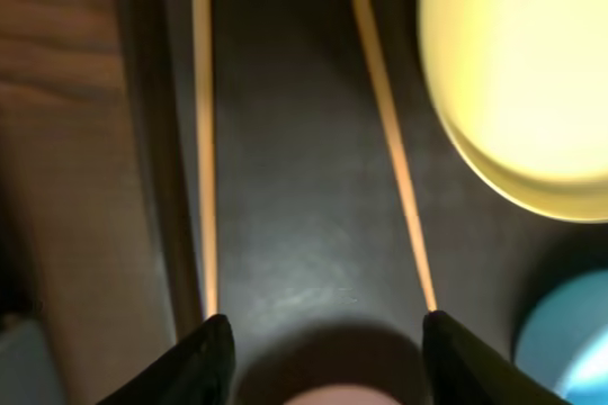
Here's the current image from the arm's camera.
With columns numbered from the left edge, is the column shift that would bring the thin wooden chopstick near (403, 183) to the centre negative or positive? Negative.
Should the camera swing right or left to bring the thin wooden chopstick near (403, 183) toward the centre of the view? Right.
